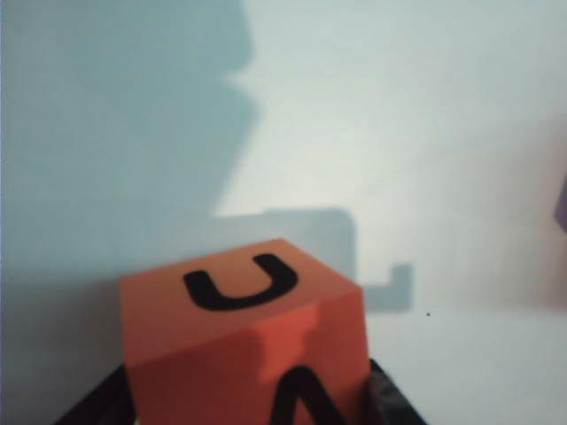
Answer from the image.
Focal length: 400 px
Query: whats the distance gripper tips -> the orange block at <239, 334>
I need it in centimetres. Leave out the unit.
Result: 2.2
